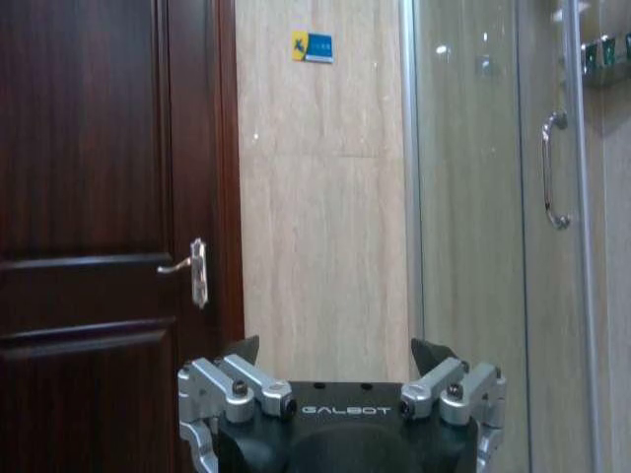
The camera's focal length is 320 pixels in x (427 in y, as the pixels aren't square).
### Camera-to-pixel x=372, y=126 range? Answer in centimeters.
97.6

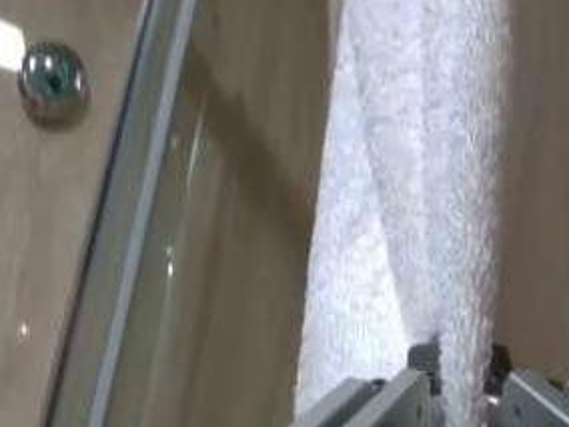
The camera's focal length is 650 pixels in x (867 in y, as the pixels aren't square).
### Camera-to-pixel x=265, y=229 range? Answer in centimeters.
105.7

